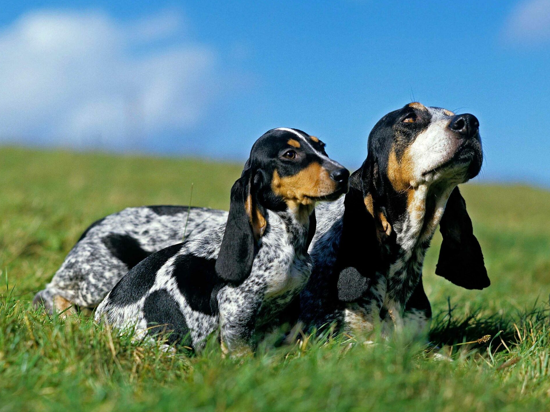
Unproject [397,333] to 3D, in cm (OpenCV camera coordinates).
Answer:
(77, 81, 403)

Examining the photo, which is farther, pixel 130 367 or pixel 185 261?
pixel 185 261

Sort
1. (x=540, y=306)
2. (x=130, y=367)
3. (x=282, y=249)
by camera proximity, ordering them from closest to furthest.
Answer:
(x=130, y=367)
(x=282, y=249)
(x=540, y=306)

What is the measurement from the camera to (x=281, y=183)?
398 centimetres

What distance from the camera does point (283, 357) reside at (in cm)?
376

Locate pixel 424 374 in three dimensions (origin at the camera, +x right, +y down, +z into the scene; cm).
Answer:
(71, 80, 303)

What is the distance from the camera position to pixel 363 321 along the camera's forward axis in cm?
440

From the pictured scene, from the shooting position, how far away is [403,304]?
4611 mm

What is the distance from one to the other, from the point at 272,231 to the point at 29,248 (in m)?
4.15

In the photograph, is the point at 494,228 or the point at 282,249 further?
the point at 494,228

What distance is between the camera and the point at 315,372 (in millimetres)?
2905

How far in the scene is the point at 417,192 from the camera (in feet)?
14.2

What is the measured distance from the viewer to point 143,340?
362cm

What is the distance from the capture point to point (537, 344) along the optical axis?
14.5 ft

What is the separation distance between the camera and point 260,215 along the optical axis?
13.2 ft

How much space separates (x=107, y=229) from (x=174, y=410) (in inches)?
136

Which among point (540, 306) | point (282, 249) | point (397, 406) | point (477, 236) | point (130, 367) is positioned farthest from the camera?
point (477, 236)

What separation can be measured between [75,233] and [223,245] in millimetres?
4189

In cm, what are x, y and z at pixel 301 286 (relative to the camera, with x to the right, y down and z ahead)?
(17, 51, 408)

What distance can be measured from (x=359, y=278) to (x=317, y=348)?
857 mm

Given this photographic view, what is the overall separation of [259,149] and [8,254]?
4.01 metres

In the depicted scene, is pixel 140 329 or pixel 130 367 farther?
pixel 140 329

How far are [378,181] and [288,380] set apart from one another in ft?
6.51
